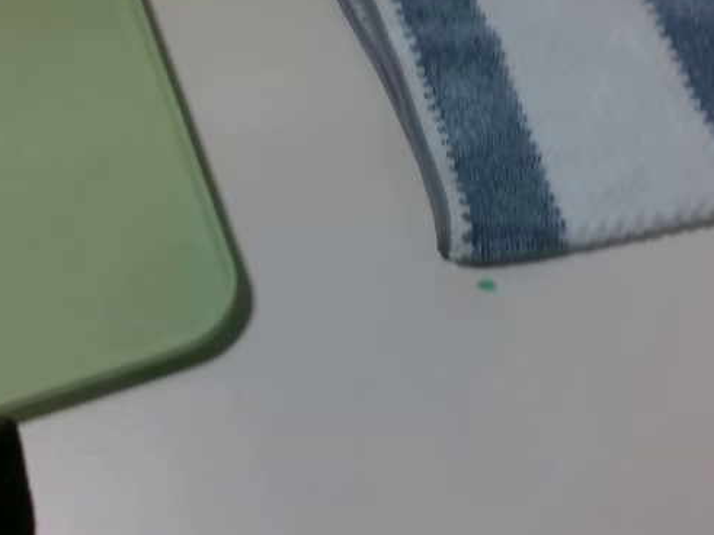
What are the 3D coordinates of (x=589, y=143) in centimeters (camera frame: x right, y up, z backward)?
(11.5, 6.2, -43.9)

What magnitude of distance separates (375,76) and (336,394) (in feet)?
0.603

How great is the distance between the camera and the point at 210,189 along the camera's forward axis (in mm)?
431

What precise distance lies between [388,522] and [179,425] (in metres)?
0.094

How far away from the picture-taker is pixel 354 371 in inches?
15.04

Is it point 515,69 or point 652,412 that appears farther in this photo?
point 515,69

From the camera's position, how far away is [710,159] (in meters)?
0.431

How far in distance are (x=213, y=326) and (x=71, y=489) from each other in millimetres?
87

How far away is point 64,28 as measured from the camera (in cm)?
48.6

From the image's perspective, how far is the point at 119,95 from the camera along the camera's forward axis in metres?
0.461

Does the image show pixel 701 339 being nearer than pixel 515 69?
Yes

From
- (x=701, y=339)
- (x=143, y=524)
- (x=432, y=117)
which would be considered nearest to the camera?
(x=143, y=524)

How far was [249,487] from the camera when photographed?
35.5 centimetres

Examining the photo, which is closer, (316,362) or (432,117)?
(316,362)

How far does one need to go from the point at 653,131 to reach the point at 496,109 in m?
0.077

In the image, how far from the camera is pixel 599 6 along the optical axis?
0.486m

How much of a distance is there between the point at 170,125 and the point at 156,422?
0.159 m

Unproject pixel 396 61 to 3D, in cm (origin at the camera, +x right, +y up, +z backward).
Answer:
(2.1, 10.9, -46.5)

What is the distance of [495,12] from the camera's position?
485 millimetres

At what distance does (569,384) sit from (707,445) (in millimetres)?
59

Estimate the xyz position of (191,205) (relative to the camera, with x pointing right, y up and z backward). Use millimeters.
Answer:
(-80, 30, -424)

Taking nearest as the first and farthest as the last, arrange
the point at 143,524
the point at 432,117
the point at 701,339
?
the point at 143,524
the point at 701,339
the point at 432,117

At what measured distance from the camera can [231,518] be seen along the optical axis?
0.349 m
